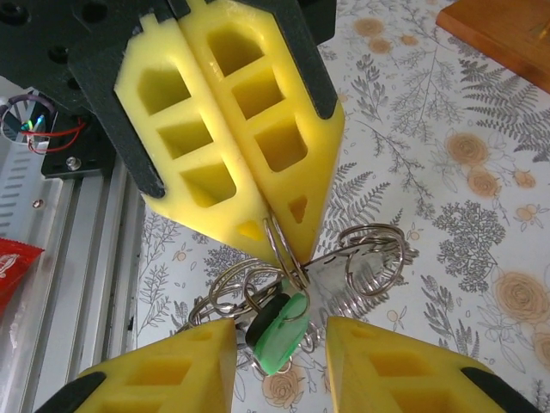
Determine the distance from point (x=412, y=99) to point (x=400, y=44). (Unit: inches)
I get 4 in.
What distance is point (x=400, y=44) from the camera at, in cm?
Depth: 42 cm.
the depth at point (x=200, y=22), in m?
Estimated at 0.07 m.
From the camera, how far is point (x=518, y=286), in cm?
Somewhere near 27 cm.
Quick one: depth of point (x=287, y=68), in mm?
Approximately 76 mm.
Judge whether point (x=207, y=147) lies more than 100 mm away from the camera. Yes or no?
no
